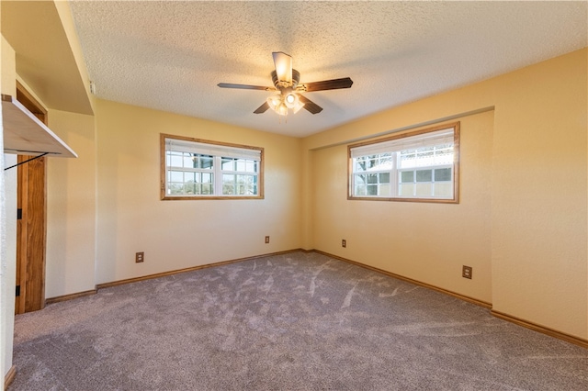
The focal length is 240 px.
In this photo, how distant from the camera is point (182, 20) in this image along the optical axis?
5.27 ft

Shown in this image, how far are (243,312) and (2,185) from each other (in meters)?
2.08

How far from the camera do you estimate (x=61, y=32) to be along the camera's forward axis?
1441mm

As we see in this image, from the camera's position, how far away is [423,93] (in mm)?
2705

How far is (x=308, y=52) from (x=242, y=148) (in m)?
2.36

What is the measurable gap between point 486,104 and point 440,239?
1.53m

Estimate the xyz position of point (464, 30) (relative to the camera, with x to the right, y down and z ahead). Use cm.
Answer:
(121, -117, 170)

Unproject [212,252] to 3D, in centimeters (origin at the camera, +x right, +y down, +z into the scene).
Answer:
(-128, 90, 375)

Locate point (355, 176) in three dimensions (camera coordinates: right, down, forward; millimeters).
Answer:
(1030, -318, 4031)

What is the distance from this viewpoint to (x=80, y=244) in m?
2.71

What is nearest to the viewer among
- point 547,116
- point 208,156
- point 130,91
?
point 547,116

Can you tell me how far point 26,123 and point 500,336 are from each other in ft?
10.7

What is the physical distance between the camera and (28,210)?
239 cm

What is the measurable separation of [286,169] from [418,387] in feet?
12.1

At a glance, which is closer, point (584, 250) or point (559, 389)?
point (559, 389)

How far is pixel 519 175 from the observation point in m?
2.18

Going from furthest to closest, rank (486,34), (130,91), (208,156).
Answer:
(208,156), (130,91), (486,34)

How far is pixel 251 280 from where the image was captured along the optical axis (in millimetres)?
3162

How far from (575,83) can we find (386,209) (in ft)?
6.95

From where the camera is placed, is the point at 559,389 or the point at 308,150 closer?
the point at 559,389

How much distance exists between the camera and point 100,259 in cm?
292

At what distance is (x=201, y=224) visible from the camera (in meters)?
3.66

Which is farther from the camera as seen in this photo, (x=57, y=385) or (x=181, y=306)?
(x=181, y=306)
